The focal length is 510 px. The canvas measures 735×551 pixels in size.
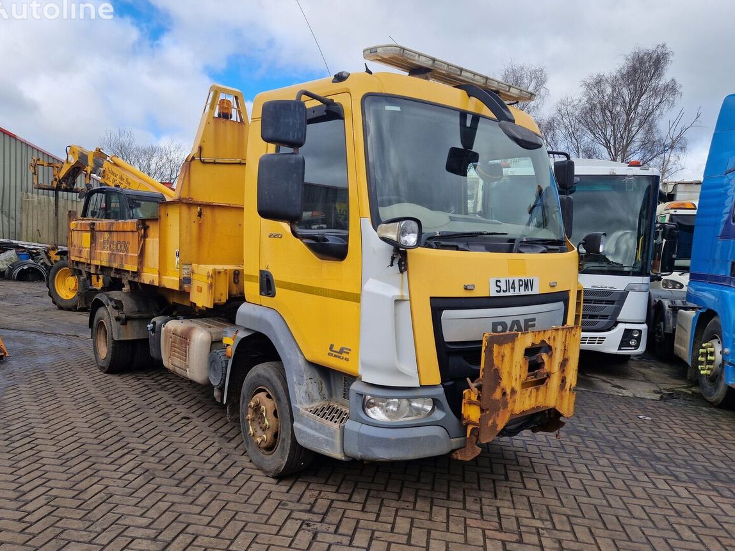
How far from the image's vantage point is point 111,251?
6.59 meters

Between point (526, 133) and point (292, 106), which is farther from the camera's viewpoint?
point (526, 133)

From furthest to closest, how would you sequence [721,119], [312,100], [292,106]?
[721,119]
[312,100]
[292,106]

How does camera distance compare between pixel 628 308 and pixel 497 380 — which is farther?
pixel 628 308

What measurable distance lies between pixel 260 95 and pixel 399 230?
2.05 meters

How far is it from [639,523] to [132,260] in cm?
552

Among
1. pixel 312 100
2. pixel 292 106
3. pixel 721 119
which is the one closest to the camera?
pixel 292 106

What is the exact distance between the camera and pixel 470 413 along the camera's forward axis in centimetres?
304

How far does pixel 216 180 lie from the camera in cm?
520

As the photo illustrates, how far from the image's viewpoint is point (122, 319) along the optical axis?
616 centimetres

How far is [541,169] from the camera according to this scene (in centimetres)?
384

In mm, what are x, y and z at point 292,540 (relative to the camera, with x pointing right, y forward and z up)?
(-447, 3053, -1585)

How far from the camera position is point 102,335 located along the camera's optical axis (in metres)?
6.73

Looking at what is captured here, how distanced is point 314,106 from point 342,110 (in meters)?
0.33

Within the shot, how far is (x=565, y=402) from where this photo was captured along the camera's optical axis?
3.51 meters

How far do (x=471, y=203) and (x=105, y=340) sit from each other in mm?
5445

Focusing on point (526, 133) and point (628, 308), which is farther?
point (628, 308)

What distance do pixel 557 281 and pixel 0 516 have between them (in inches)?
155

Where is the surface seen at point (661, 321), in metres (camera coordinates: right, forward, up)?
(4.93, 8.69, -0.77)

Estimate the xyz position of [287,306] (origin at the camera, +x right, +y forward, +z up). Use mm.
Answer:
(-564, 3607, -217)

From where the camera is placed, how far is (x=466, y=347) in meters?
3.12

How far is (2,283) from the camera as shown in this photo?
1637 cm

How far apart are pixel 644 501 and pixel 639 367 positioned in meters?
5.41
